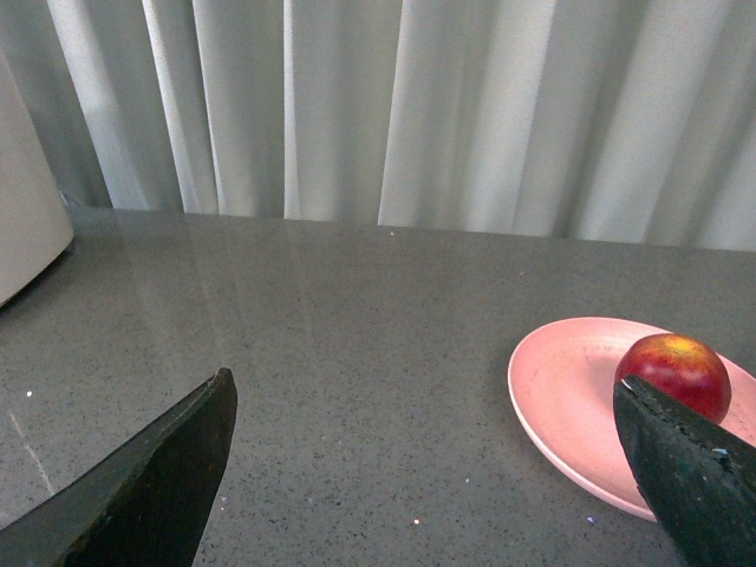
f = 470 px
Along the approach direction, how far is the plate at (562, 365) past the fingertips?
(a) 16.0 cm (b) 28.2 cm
b
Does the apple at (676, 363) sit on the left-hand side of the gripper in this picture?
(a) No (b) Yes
a
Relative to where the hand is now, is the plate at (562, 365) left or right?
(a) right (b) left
a
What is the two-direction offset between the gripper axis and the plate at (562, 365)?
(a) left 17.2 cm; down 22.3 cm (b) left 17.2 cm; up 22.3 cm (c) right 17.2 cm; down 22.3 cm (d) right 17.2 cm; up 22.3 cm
c
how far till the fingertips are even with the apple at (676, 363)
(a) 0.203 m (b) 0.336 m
a
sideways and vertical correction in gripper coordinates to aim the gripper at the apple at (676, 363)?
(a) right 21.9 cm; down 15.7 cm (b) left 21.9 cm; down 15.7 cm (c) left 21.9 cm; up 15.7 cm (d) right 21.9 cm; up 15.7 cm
a
